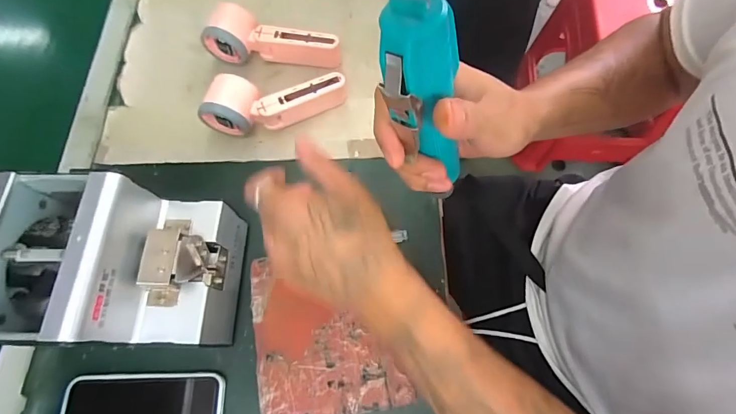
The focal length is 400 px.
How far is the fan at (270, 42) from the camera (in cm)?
50.5
